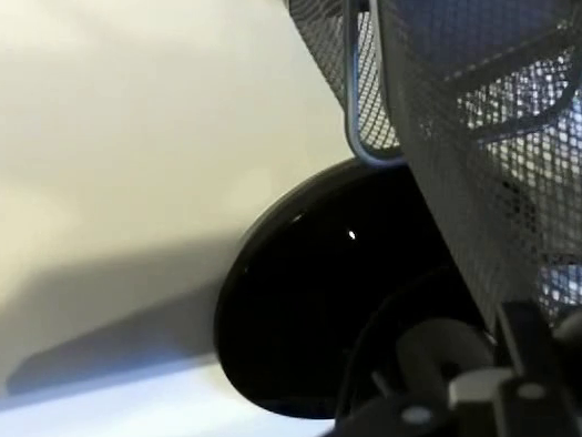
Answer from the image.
which of the spot at pixel (176, 180) and the spot at pixel (462, 4) does the camera see from farther away

the spot at pixel (176, 180)

Looking at this photo, is the spot at pixel (456, 73) farther from the camera than the spot at pixel (225, 52)?

no

Is the spot at pixel (247, 247) farther from the camera than the spot at pixel (518, 162), or is it the other way around?

the spot at pixel (247, 247)

